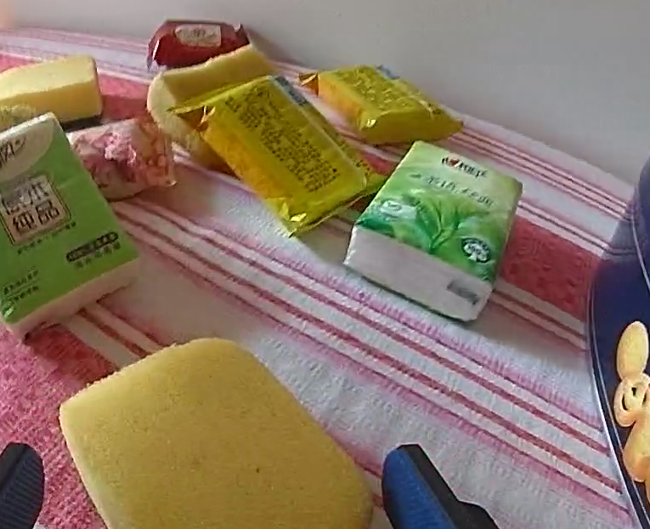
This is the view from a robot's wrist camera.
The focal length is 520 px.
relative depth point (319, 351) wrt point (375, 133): -9.8 cm
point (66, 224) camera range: 15.3 cm
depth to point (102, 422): 10.4 cm
